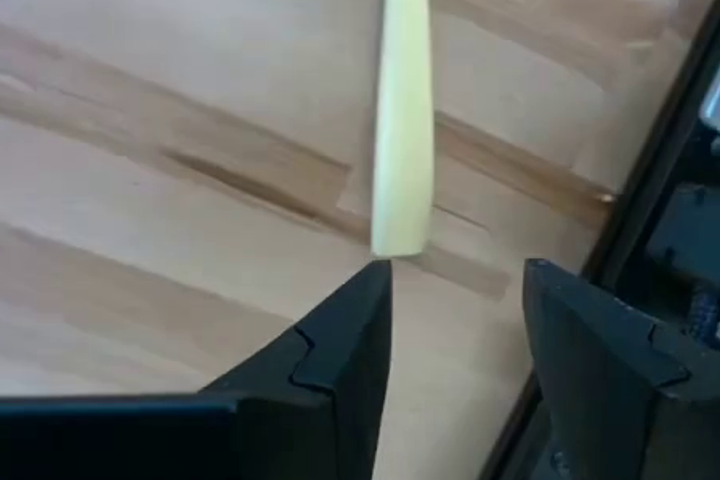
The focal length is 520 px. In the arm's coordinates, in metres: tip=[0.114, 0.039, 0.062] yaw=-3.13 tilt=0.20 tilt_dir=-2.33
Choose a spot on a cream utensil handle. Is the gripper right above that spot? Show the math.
Cream utensil handle: pixel (401, 185)
Spot straight below the gripper: (421, 205)
Error right in the picture ≈ -0.007 m
Error up in the picture ≈ 0.007 m
Picture right, in the arm's axes = (cos(yaw), sin(yaw)) = (cos(-3.13), sin(-3.13)) = (-1.000, -0.012)
Picture up, in the arm's axes = (-sin(yaw), cos(yaw)) = (0.012, -1.000)
Move = error right · picture right + error up · picture up = -0.007 · (-1.000, -0.012) + 0.007 · (0.012, -1.000) = (0.007, -0.007) m
New position = tip + move = (0.114, 0.039) + (0.007, -0.007) = (0.121, 0.032) m
Distance to move = √(0.007² + (-0.007)²) = 0.010 m
Lined up (within 0.02 m)? 0.010 < 0.02, so yes
